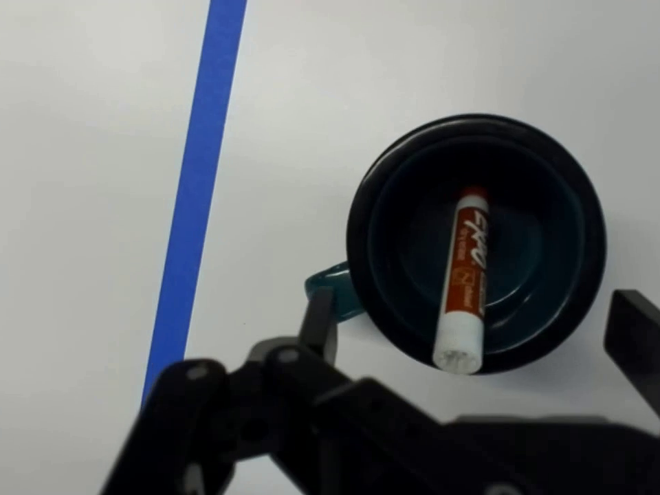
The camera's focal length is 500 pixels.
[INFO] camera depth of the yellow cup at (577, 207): Not in the image.
